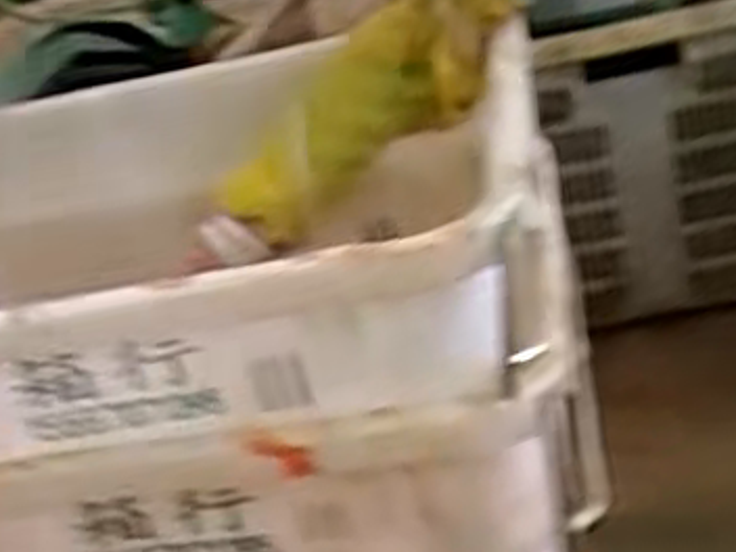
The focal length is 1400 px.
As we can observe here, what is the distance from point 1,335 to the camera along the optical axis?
0.735m

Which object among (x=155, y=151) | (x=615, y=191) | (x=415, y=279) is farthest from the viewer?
(x=615, y=191)

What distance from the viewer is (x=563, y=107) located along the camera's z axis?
131.8cm

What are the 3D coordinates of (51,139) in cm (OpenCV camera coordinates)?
(-25.3, -11.0, 111.1)

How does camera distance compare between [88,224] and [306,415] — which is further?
[88,224]

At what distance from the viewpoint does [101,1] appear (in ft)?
5.993

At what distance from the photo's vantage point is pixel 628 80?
1307mm

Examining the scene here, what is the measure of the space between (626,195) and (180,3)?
27.51 inches

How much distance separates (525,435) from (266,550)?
0.172m

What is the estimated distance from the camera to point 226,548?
0.802m

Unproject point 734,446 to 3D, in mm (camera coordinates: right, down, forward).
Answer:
(318, 148, 1232)

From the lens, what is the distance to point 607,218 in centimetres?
134.9

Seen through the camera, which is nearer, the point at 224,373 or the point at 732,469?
the point at 224,373

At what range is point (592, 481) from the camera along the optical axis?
0.797 m

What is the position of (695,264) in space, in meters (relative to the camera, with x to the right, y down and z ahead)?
(0.317, -0.011, 1.376)

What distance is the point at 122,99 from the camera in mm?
1088

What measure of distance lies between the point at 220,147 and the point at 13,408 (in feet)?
1.202

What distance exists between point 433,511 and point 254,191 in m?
0.329

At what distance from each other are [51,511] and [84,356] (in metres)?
0.110

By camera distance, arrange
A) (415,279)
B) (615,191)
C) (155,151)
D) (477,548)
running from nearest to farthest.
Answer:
1. (415,279)
2. (477,548)
3. (155,151)
4. (615,191)

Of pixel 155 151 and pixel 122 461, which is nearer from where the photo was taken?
pixel 122 461

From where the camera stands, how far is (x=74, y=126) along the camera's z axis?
110.0 centimetres

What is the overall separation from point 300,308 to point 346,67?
32.4 centimetres
